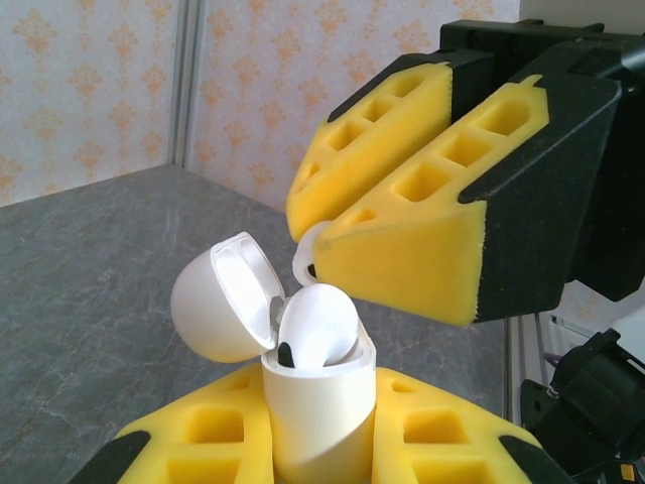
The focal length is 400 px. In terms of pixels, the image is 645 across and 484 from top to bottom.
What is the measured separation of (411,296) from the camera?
0.305 ft

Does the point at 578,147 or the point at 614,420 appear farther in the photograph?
the point at 614,420

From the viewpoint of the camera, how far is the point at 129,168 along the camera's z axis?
0.771 m

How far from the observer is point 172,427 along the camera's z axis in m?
0.063

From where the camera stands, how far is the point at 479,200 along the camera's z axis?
0.075 metres

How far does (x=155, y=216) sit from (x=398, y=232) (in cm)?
61.5

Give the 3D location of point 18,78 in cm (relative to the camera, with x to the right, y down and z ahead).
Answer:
(-40.6, -22.4, 53.3)

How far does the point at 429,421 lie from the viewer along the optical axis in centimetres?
6.9

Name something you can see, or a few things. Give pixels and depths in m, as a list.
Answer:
- white charging case [320, 403]: 0.064 m

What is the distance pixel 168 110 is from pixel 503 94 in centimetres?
82.8

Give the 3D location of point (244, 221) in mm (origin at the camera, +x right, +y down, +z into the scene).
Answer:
(-128, -38, 692)

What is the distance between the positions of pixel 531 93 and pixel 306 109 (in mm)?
675

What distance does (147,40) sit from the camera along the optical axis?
2.267 feet

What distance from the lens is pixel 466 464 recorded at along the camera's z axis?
0.182 ft

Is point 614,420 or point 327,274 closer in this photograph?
point 327,274

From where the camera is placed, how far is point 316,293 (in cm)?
7.3

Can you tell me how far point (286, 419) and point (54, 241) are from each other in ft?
1.852

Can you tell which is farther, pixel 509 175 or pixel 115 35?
pixel 115 35
